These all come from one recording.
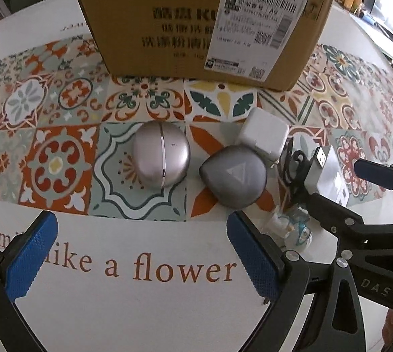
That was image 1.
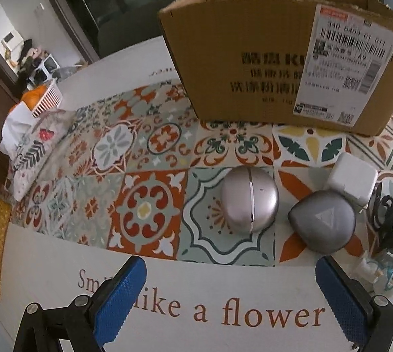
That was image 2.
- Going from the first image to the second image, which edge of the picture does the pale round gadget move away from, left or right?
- Left
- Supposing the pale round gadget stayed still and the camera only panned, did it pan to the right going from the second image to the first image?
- Yes
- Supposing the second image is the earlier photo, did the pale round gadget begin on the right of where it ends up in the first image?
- Yes
